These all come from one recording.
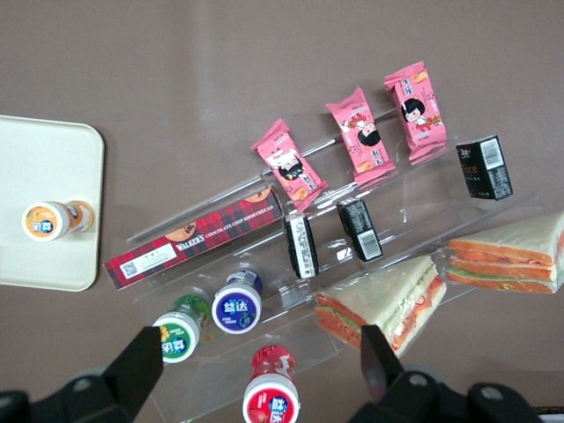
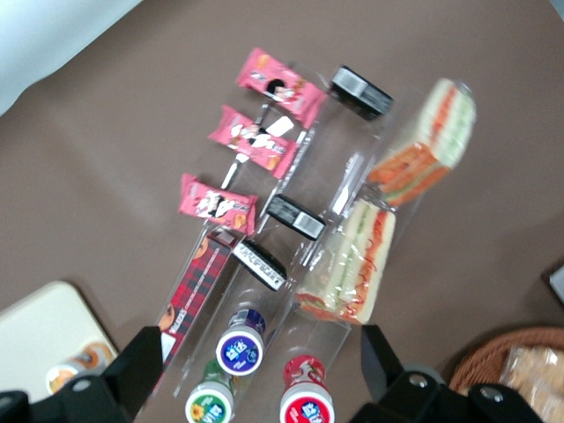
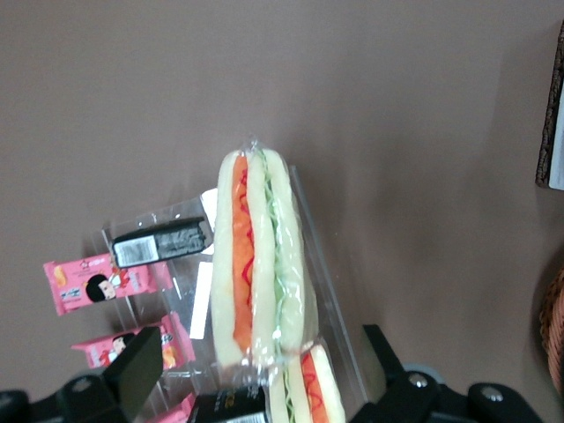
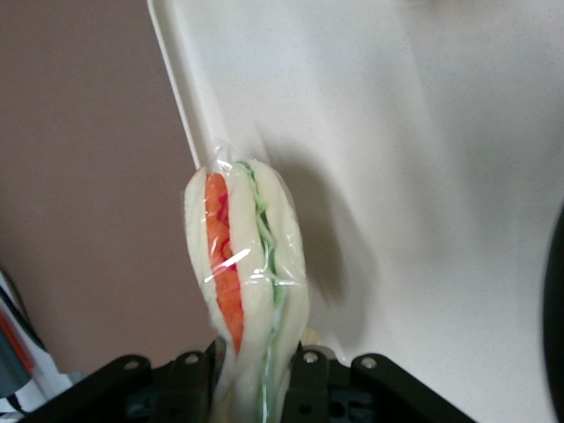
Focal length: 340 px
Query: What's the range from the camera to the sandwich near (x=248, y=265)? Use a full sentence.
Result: From the viewpoint of this photo, the sandwich near (x=248, y=265) is 0.120m away.
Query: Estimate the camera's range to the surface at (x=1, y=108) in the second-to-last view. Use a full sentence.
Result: The surface at (x=1, y=108) in the second-to-last view has a depth from the camera of 0.412m.
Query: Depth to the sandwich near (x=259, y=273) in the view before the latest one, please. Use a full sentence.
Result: From where the picture was taken, the sandwich near (x=259, y=273) in the view before the latest one is about 0.220m away.
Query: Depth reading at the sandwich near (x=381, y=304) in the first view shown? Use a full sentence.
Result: From the lens, the sandwich near (x=381, y=304) in the first view shown is about 0.320m away.
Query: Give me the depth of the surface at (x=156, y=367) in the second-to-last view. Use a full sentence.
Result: The distance between the lens and the surface at (x=156, y=367) in the second-to-last view is 0.134m.
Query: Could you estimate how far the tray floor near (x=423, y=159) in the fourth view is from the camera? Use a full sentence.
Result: The camera sees the tray floor near (x=423, y=159) in the fourth view at a depth of 0.161m.
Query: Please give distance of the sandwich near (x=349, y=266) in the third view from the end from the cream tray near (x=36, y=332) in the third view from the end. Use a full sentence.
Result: Measured in 3D, the distance from the sandwich near (x=349, y=266) in the third view from the end to the cream tray near (x=36, y=332) in the third view from the end is 0.560m.
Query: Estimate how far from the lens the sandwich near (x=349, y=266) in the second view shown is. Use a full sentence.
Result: From the look of it, the sandwich near (x=349, y=266) in the second view shown is 0.331m from the camera.
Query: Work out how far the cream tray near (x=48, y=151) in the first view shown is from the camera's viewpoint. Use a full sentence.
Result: The cream tray near (x=48, y=151) in the first view shown lies at roughly 0.524m from the camera.
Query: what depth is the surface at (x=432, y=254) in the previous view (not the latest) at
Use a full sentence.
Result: The camera sees the surface at (x=432, y=254) in the previous view (not the latest) at a depth of 0.415m.
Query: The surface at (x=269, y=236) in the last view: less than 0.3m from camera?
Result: yes
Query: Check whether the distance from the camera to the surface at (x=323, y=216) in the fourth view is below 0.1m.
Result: no
